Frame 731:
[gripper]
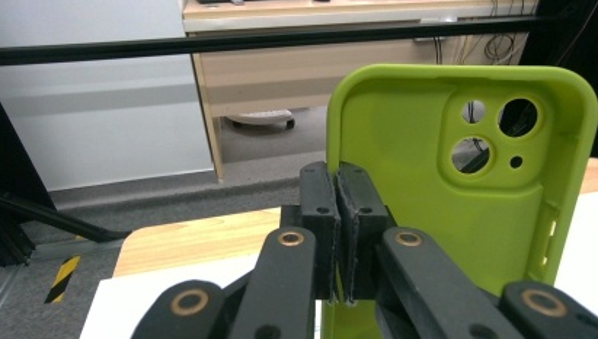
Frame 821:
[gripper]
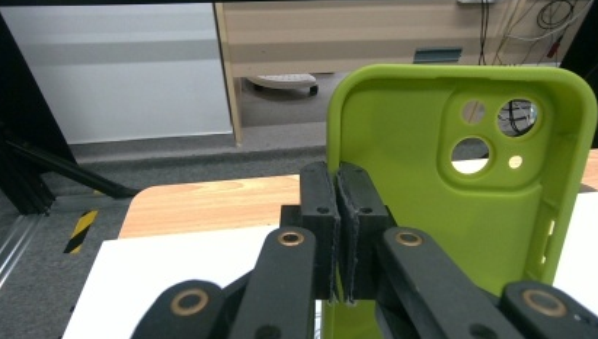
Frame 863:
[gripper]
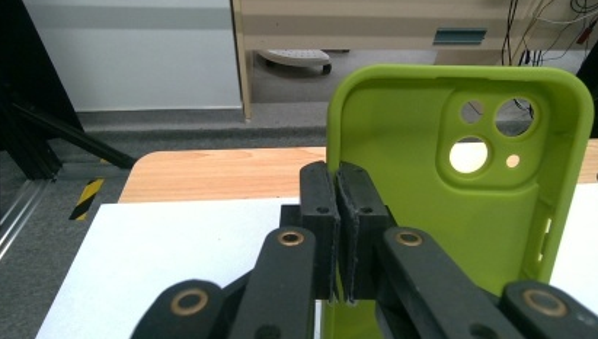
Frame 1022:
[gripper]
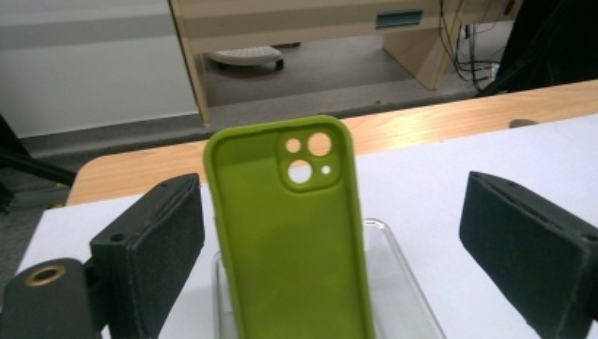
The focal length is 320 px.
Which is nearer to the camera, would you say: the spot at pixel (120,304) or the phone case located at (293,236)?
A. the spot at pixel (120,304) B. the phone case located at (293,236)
A.
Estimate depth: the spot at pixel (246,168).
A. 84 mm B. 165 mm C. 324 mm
B.
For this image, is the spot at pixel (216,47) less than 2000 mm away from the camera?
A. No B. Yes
B.
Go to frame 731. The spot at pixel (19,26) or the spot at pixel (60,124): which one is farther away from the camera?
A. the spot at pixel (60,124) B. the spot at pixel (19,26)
A.
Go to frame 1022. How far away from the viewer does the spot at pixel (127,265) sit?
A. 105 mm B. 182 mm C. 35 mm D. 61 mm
D.
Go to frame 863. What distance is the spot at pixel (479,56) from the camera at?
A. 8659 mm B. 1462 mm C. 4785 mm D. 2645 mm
B.
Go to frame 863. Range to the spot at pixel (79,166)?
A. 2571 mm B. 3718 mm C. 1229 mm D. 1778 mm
C.
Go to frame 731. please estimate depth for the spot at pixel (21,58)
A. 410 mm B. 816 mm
B.
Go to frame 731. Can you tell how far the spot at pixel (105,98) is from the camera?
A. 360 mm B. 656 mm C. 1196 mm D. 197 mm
C.
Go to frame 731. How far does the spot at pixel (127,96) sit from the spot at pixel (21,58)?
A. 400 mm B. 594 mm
A.
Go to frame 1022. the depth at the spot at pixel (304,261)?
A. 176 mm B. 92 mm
A.
